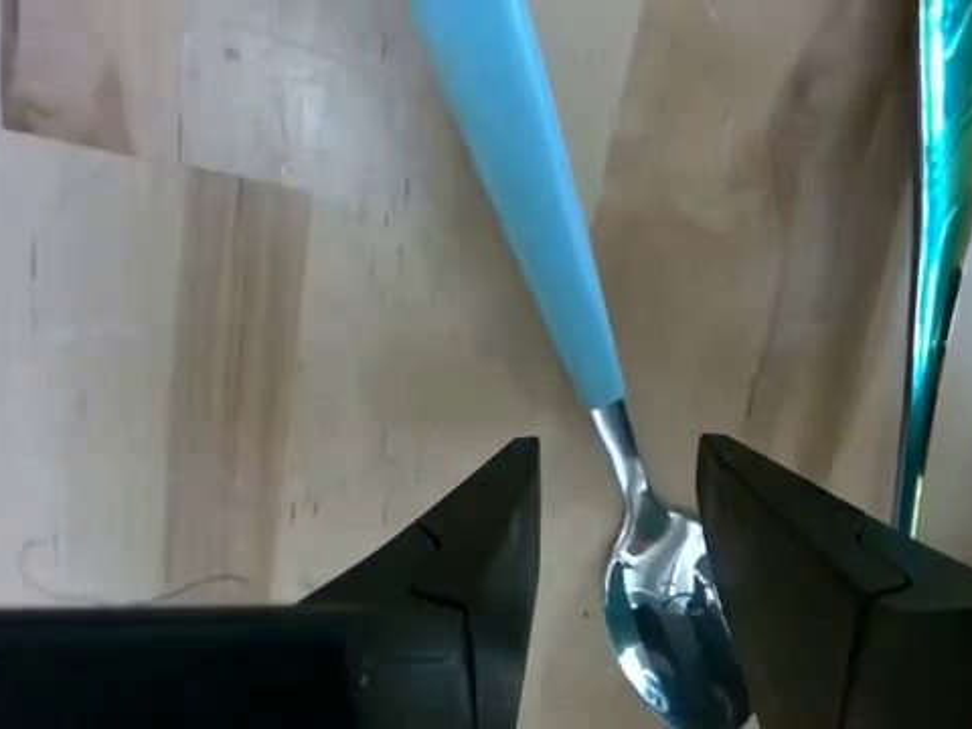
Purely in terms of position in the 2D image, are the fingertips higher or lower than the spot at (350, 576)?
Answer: higher
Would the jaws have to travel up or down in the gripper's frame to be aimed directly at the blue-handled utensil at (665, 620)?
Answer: down
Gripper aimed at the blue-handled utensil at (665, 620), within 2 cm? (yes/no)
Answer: no
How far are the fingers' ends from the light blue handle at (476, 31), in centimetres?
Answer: ~7.1 cm
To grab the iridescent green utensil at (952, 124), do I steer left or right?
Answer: right
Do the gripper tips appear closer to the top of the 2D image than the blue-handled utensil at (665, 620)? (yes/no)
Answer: yes
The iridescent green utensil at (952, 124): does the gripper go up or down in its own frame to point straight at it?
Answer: up
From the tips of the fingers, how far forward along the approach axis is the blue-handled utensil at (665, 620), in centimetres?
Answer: ~1.1 cm
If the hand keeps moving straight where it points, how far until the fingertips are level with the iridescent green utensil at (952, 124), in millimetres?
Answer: ~18 mm
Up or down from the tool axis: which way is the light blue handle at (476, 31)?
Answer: up
